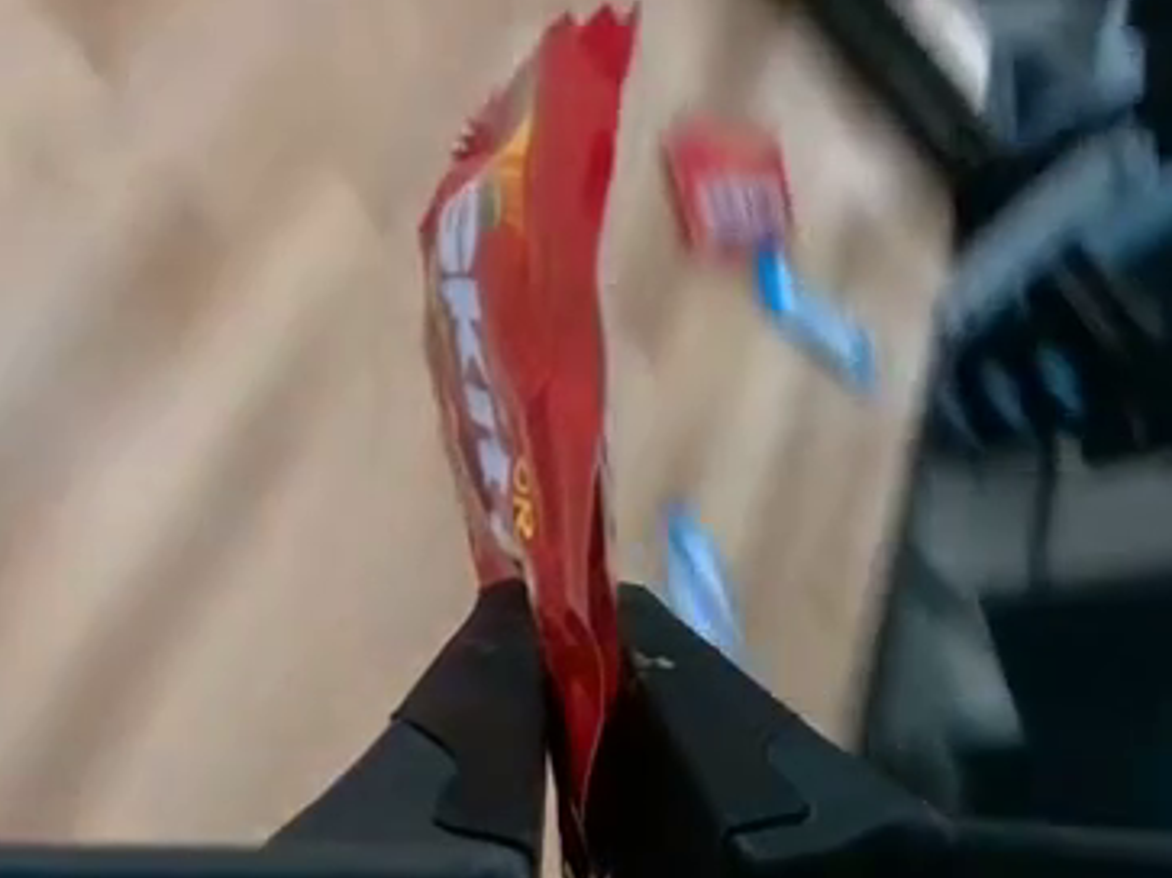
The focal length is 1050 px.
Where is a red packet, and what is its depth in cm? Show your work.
Pixel: (724, 159)
Endpoints: (713, 120), (747, 255)
Size in the image = √((747 - 713)² + (255 - 120)²) = 139 px
Actual size ≈ 7.9 cm
Depth = focal length · actual size / size in the image = 1050 · 7.9 / 139 = 59.7 cm
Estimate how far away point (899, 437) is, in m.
0.606
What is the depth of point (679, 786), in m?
0.066
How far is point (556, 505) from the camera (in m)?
0.092
